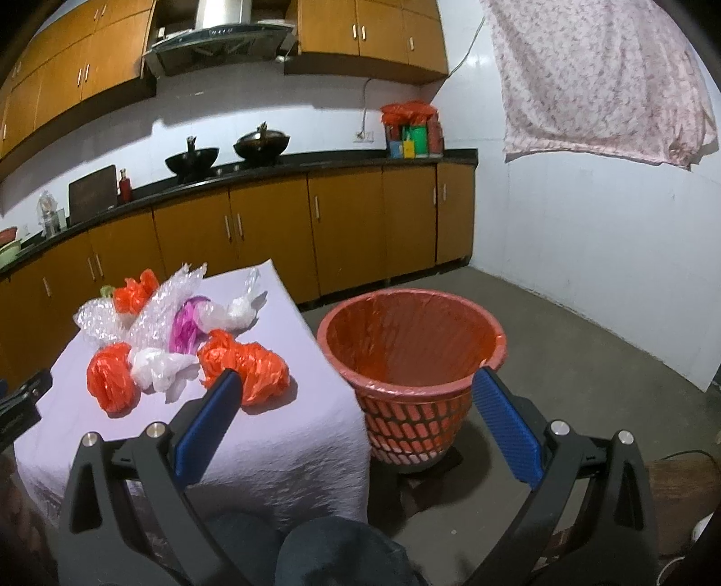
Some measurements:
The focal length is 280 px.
Query: How much distance separates the camera from the surface at <446, 334>? Give it in cm. Reply in plain English.
Result: The z-distance from the camera to the surface at <446, 334> is 50.2 centimeters.
Query: How much distance separates the camera from the orange basket near <412, 359>? Give it in cm. Reply in plain English.
Result: The z-distance from the camera to the orange basket near <412, 359> is 54.7 centimeters.
Query: How much distance separates the camera from the surface at <454, 248>? Give it in cm. Reply in plain English.
Result: The z-distance from the camera to the surface at <454, 248> is 182.7 centimeters.
Query: How much distance separates the camera from the surface at <131, 258>? Give it in cm. Reply in plain English.
Result: The z-distance from the camera to the surface at <131, 258> is 97.5 centimeters.
Query: How much distance separates the camera from the surface at <336, 405>? Give it in cm. Reply in plain English.
Result: The z-distance from the camera to the surface at <336, 405> is 27.5 centimeters.
